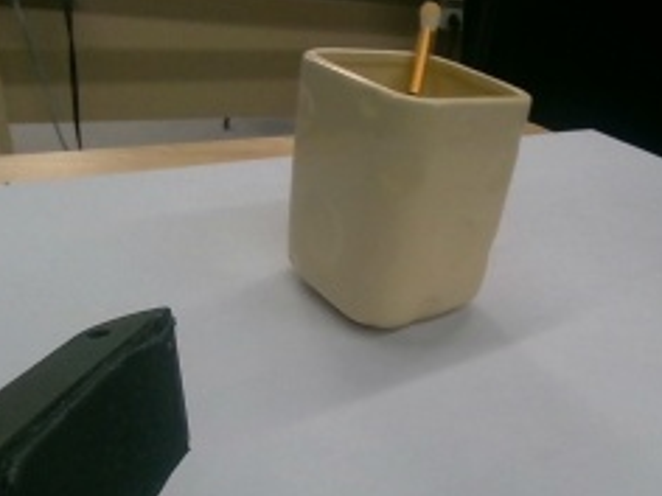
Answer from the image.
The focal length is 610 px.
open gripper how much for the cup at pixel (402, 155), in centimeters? Probably around 9.8 centimeters.
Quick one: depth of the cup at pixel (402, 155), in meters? About 0.240 meters.
